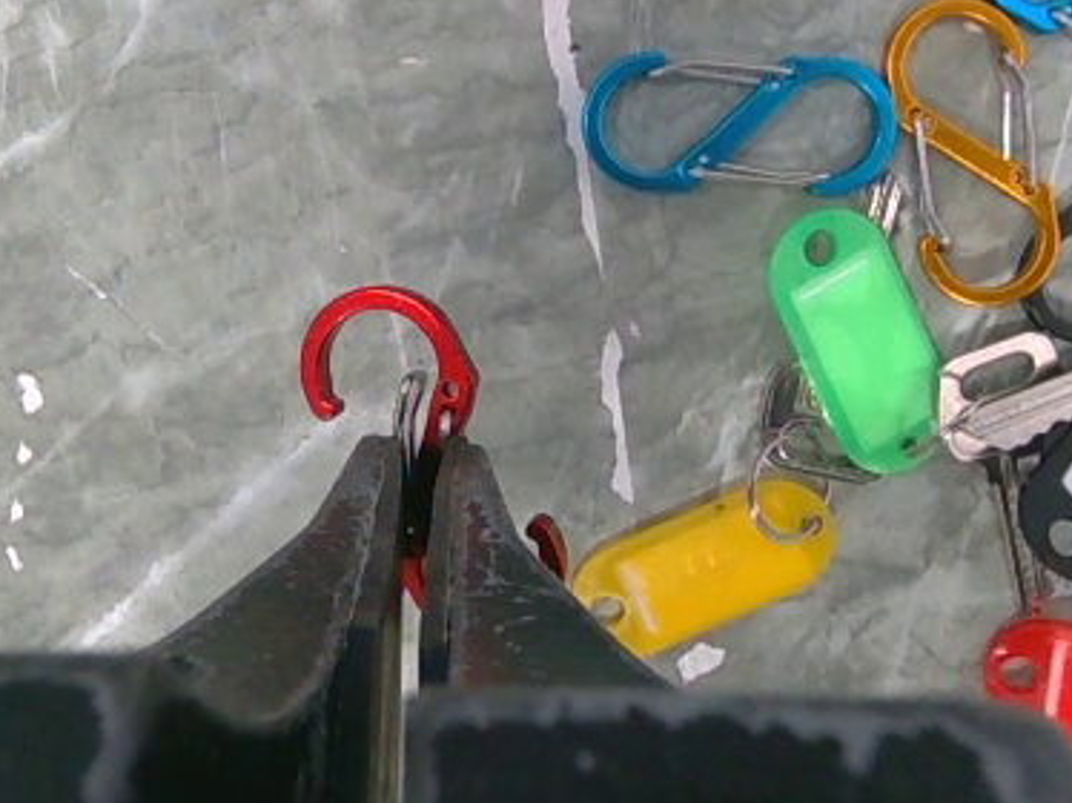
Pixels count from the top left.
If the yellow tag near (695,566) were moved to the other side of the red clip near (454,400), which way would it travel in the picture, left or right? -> Left
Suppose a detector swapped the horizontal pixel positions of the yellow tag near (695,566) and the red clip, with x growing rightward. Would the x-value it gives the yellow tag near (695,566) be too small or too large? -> Too small
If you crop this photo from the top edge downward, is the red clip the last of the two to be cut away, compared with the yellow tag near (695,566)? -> No
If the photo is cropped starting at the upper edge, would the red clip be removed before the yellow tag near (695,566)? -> Yes
